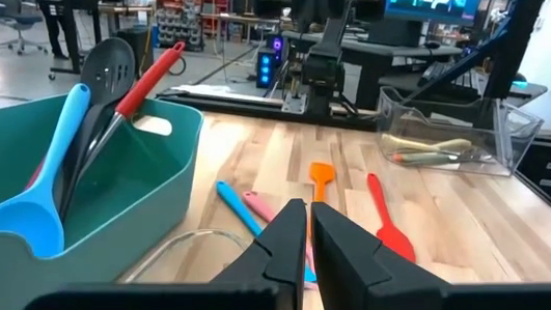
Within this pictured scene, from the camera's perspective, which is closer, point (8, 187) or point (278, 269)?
point (278, 269)

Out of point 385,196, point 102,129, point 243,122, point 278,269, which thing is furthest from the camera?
point 243,122

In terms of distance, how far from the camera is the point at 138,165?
45.0cm

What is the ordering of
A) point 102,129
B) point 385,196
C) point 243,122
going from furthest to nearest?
1. point 243,122
2. point 385,196
3. point 102,129

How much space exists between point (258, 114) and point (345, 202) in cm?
35.7

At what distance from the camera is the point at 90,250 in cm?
26.0

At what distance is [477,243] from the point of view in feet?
1.395

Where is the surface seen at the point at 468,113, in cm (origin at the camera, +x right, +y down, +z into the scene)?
(39.0, -8.4, 67.1)

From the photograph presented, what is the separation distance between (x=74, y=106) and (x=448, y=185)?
1.811 feet

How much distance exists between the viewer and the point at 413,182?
1.801ft

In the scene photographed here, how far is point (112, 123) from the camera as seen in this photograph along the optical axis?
0.373 m

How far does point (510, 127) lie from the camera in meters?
0.624

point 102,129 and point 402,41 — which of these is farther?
point 402,41

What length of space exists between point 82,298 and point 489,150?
72.1 centimetres

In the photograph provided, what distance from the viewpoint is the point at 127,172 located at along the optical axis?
1.513 ft

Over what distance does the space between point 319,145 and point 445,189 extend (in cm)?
23.1

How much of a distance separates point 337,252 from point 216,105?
2.378ft

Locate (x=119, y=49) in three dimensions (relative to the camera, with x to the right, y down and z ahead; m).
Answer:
(-0.184, -0.125, 0.396)

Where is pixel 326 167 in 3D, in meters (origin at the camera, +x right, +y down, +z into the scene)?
(0.085, 0.021, 0.563)

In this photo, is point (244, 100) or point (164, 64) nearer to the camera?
point (164, 64)

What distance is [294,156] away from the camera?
0.595m

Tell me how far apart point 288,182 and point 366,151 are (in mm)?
211

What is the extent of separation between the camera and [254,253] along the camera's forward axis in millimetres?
70
